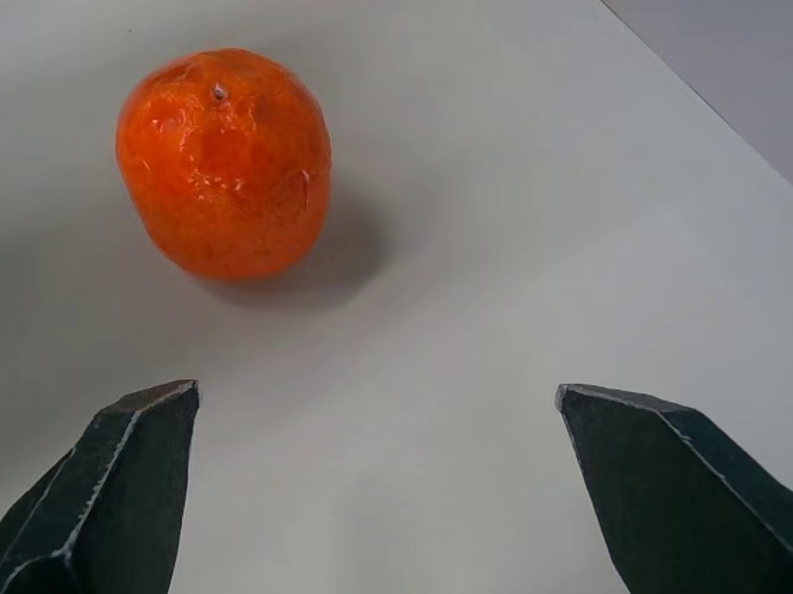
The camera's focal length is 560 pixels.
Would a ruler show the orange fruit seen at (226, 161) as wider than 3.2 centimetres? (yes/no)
yes
